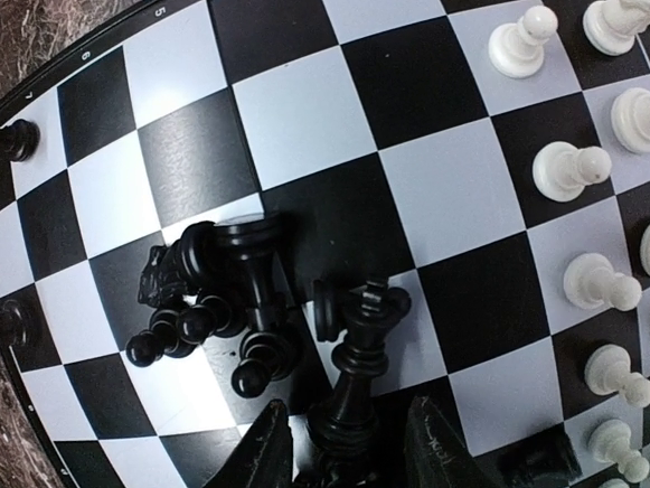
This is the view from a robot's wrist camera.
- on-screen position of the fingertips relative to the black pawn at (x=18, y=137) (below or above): Below.
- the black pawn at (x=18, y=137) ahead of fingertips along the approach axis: 4 cm.
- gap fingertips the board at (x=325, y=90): 9 cm.
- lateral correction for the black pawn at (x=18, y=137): Left.
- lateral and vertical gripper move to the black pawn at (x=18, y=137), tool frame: 12 cm to the left; 7 cm up.
